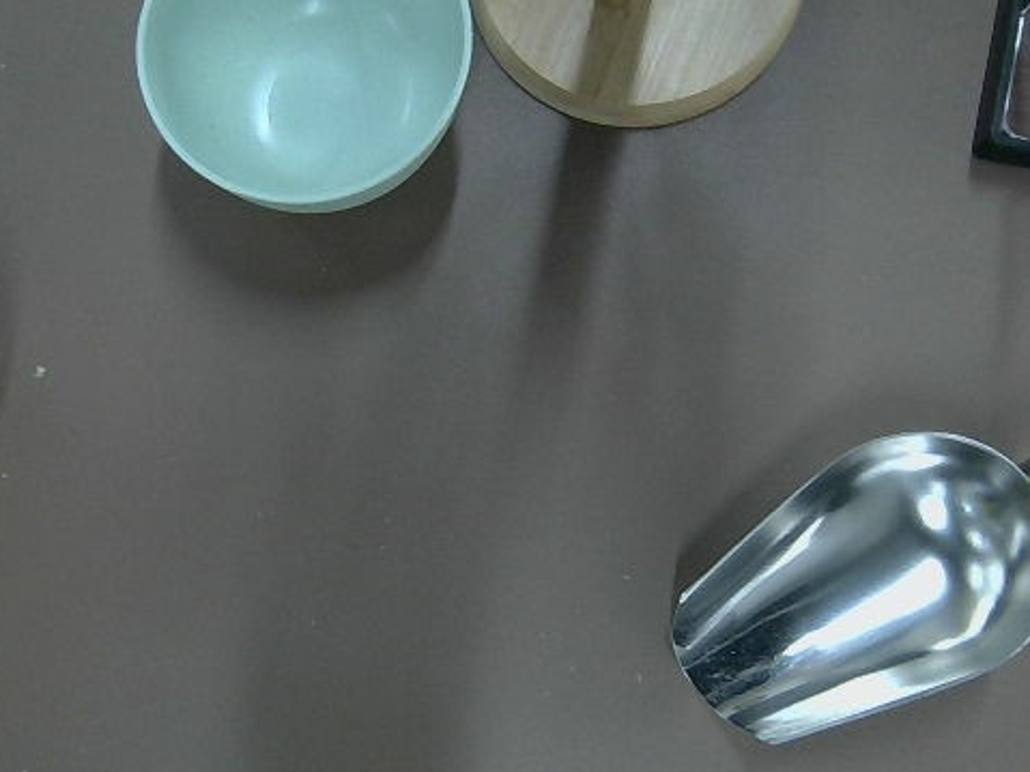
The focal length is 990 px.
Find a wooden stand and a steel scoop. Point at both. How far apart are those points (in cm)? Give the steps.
Wooden stand: at (618, 41), depth ≈ 43.8 cm
Steel scoop: at (904, 573), depth ≈ 38.9 cm
Offset in the image plane ≈ 25.2 cm
Depth offset = 43.8 - 38.9 = 4.9 cm
Straight-line distance = √(offset in the image plane² + depth offset²) = √(25.2² + 4.9²) = 25.7 cm
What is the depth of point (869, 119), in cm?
43.8
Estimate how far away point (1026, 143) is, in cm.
42.5
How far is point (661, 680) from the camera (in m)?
0.417
